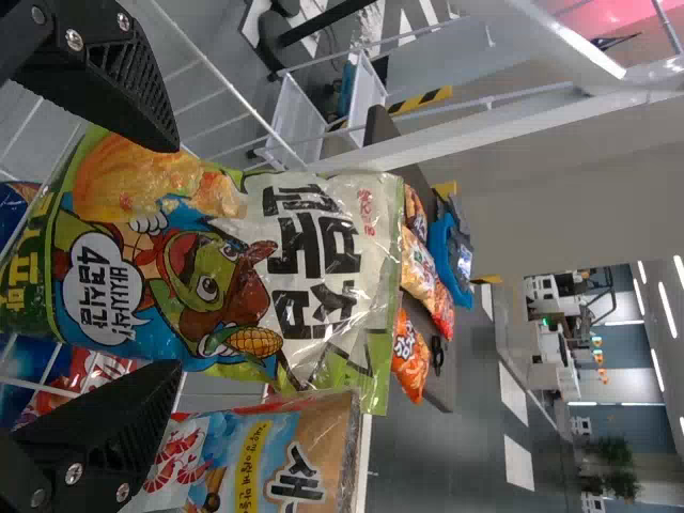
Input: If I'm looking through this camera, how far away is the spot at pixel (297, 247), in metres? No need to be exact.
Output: 0.23 m
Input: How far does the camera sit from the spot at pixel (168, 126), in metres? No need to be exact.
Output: 0.15 m
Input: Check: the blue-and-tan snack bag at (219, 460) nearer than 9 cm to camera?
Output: no
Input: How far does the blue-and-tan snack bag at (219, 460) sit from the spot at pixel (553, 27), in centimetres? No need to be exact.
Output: 25 cm
